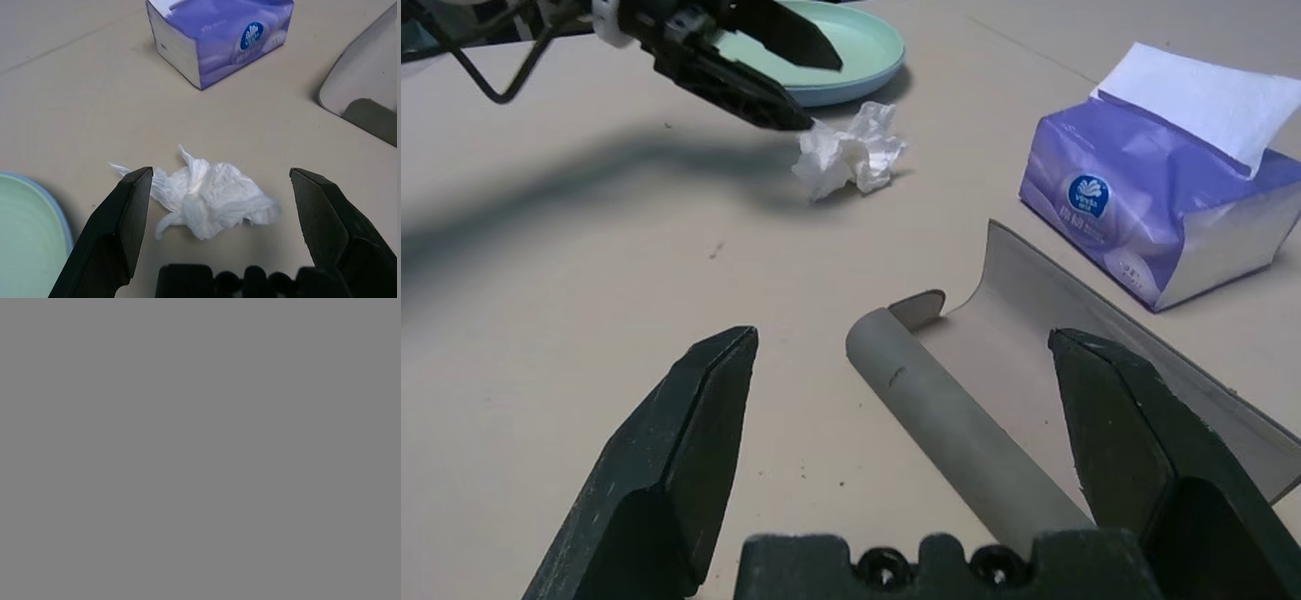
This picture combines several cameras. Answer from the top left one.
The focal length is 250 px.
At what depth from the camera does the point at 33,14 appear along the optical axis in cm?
37.4

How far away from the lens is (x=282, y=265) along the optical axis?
14.8 cm

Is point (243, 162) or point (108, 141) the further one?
point (108, 141)

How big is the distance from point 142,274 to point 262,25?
0.738ft

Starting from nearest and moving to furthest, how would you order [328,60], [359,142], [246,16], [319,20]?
[359,142] < [246,16] < [328,60] < [319,20]

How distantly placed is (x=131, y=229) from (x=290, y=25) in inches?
11.81

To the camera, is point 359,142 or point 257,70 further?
point 257,70

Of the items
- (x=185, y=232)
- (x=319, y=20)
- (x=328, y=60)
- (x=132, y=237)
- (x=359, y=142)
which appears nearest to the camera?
(x=132, y=237)

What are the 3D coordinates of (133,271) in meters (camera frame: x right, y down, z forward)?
(-0.023, 0.044, 0.087)

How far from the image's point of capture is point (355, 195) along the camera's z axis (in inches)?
6.59

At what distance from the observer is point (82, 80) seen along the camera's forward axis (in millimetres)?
270

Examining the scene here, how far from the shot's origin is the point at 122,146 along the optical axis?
0.699 ft

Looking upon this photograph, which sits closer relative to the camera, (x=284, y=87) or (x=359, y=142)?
(x=359, y=142)

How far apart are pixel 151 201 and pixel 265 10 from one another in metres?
0.199

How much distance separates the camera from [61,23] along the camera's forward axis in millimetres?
350

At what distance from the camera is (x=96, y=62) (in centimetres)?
28.6

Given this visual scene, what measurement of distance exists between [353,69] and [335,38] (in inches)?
2.14

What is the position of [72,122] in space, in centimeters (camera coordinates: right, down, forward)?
(-12.3, -2.7, 23.6)

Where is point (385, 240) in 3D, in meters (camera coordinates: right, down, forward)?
(0.116, 0.056, 0.150)

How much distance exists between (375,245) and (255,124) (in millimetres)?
152

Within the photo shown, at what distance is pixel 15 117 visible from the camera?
9.76 inches

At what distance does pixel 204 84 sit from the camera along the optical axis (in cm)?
23.5

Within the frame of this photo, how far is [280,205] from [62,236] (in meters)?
0.142
